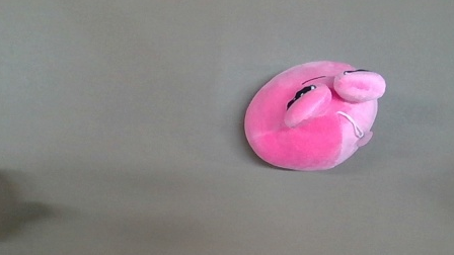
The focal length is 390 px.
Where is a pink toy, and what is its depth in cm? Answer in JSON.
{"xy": [312, 114], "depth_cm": 45.5}
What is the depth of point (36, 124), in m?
0.63
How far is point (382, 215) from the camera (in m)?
0.66
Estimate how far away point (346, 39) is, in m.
0.63
